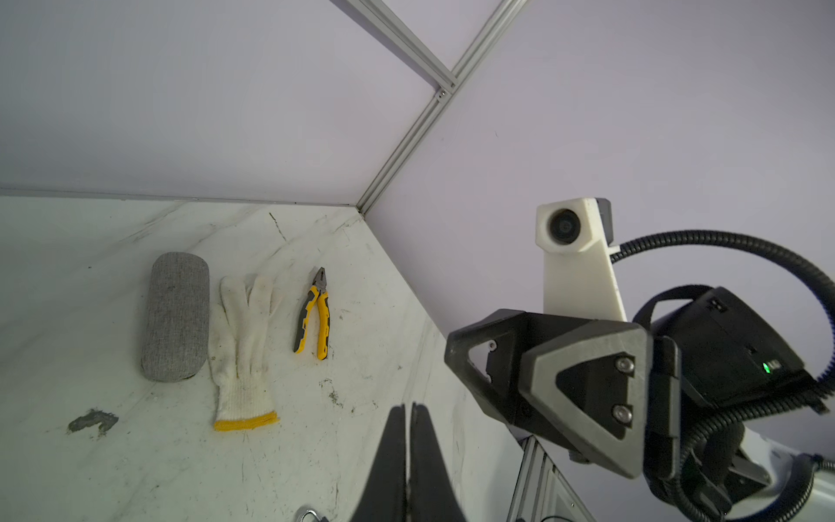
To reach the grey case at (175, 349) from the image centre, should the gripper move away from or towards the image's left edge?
Towards.

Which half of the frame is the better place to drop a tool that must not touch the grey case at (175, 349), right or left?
Right.

